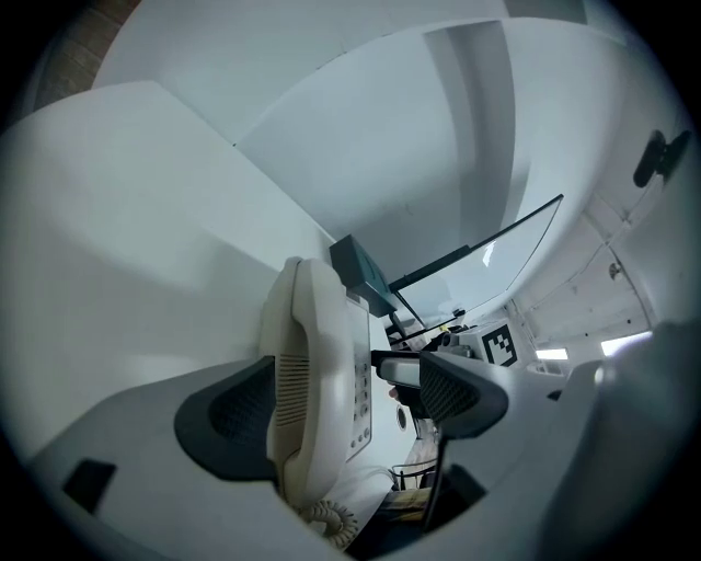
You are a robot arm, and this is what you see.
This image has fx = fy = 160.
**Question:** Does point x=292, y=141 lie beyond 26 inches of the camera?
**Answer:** No.

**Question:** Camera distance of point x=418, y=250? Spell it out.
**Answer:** Thirty-seven inches.

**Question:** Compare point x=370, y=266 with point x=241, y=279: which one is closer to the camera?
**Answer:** Point x=241, y=279.

